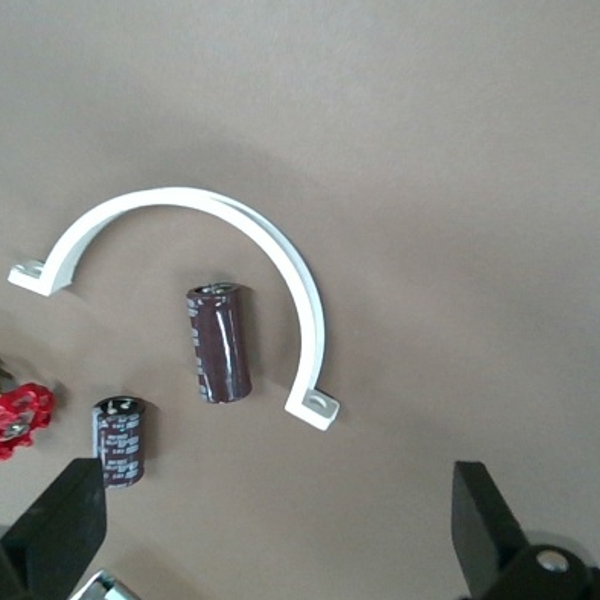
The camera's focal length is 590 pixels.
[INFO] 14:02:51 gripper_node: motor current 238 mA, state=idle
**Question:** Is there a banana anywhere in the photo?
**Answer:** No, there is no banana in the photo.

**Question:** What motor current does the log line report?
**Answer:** The log line reports a motor current of 238 mA.

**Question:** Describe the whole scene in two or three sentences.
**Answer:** Several hardware parts lie on a plain beige-grey surface, including a white arch-shaped bracket and two dark cylinders that look like capacitors. Part of a red, knobbly-edged object shows at the left edge. Black gripper jaws reach in from the two lower corners.

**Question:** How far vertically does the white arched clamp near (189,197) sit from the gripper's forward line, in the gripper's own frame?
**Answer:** 3.4 in up

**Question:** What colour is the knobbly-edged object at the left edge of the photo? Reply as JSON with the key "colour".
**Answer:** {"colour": "red"}

